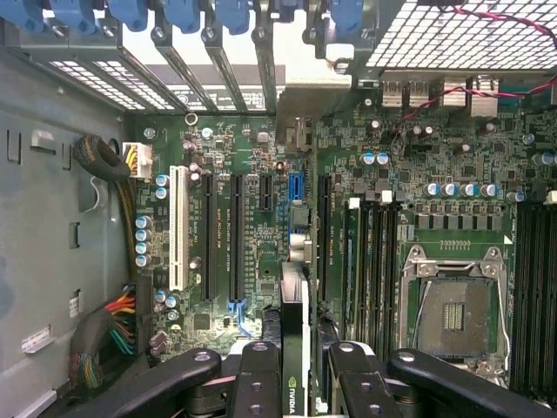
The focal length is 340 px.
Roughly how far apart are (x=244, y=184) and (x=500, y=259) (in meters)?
0.192

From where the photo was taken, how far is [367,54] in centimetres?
13.9

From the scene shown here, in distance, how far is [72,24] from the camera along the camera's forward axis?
129 mm

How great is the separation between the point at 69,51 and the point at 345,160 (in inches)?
6.80

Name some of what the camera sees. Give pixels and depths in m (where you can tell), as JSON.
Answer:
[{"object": "gpu", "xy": [294, 332]}, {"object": "RAM banks", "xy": [370, 252], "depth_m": 0.245}]

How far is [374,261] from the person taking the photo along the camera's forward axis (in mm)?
245

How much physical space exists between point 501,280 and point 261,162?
0.633 feet

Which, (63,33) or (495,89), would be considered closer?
(63,33)

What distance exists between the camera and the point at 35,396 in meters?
0.160

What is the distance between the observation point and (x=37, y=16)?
130mm

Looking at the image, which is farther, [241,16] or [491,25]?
[491,25]

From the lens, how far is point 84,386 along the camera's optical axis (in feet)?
0.595

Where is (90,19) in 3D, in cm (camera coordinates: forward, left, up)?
(13.0, 7.1, 7.4)

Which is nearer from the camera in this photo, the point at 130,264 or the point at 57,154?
the point at 57,154

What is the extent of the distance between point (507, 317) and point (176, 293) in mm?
242

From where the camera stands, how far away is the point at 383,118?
0.242 m

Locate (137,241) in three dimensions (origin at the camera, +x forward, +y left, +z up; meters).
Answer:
(0.243, 0.100, -0.020)

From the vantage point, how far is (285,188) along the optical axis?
246 mm
